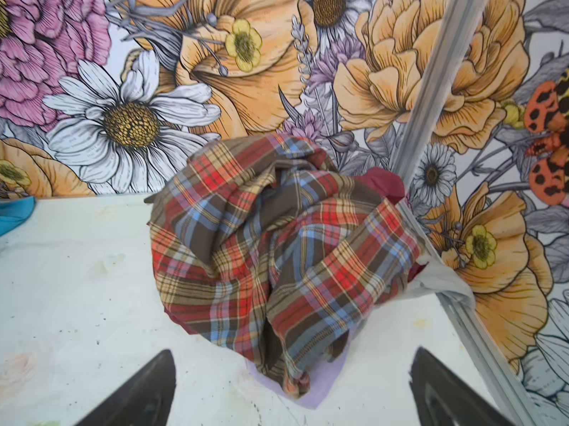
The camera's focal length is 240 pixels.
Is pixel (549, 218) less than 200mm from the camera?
no
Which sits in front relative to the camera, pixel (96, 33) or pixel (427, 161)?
Closer: pixel (96, 33)
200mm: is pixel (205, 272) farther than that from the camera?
yes
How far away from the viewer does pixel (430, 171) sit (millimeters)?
It's roughly 490mm from the lens.
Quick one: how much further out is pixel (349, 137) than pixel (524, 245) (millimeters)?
214mm behind.
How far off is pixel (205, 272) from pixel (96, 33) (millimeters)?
roughly 390mm
